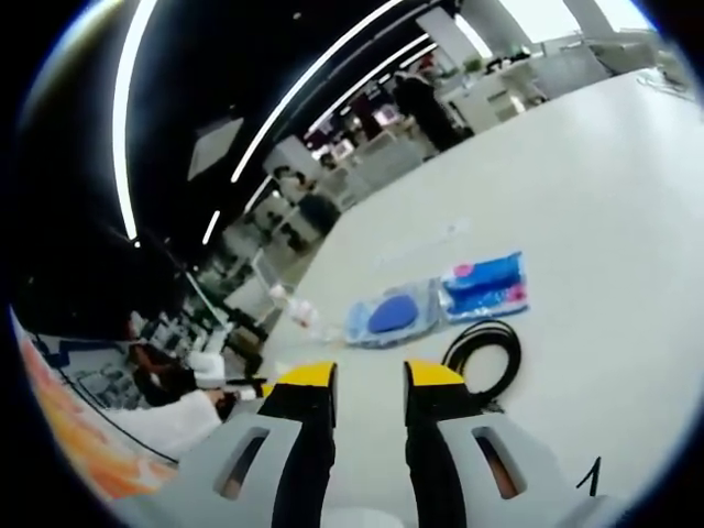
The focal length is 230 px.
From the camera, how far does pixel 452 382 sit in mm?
81

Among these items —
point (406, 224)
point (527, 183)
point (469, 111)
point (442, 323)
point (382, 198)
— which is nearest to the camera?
point (442, 323)

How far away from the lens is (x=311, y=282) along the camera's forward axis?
0.879 metres

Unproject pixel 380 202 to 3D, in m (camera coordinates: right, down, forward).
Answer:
(0.065, -0.237, 0.993)

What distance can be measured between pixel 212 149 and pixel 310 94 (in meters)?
2.665

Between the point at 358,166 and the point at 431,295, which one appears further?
the point at 358,166

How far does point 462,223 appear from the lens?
48.4cm

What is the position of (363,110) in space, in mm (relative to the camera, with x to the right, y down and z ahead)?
(-23, -2105, 2868)

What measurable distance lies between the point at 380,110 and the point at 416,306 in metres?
3.283

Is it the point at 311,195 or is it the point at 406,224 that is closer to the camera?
the point at 406,224

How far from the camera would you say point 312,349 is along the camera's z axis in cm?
54.1

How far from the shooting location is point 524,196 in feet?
1.270

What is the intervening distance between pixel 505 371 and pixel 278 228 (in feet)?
16.447

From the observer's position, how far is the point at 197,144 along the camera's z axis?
220.1 centimetres

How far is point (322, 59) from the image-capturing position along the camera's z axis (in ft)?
9.302

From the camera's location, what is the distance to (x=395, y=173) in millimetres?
1152

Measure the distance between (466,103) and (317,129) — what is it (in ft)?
7.611
